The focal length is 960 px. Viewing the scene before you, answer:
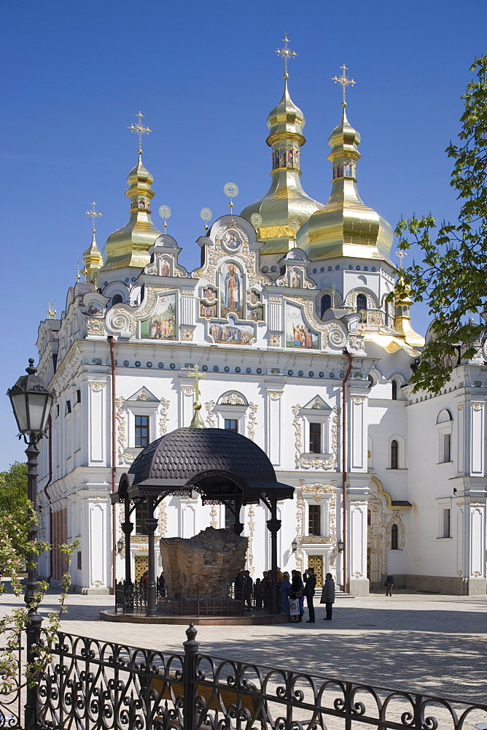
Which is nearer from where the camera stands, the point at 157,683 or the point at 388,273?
the point at 157,683

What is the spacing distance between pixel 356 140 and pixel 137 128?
11141 mm

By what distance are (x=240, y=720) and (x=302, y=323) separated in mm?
27380

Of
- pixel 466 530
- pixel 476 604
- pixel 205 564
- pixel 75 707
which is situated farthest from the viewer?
pixel 466 530

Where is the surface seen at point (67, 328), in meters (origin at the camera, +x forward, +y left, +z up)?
(35.56, 6.53, 1.34)

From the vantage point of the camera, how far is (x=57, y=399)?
37.8 metres

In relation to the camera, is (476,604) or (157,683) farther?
(476,604)

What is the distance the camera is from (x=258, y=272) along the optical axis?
3328 cm

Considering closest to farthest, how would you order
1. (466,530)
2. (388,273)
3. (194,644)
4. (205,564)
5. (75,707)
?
(194,644) → (75,707) → (205,564) → (466,530) → (388,273)

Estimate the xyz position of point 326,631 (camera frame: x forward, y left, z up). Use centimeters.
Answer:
(1966, -171, -544)

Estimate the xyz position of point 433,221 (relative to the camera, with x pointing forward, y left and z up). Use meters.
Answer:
(16.84, -3.33, 2.51)

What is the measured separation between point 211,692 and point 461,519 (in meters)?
28.8

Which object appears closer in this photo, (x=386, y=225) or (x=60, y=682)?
(x=60, y=682)

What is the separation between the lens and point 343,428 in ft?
111

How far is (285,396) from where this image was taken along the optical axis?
33188 millimetres

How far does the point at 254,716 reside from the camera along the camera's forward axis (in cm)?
663

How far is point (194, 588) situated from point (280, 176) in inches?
1274

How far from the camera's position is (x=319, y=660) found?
46.8ft

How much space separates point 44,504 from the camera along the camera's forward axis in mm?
42531

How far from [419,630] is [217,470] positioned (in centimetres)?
548

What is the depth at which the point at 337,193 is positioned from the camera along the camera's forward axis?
4372cm

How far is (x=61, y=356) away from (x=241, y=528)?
15.0 meters

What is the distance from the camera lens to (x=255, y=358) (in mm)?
32812
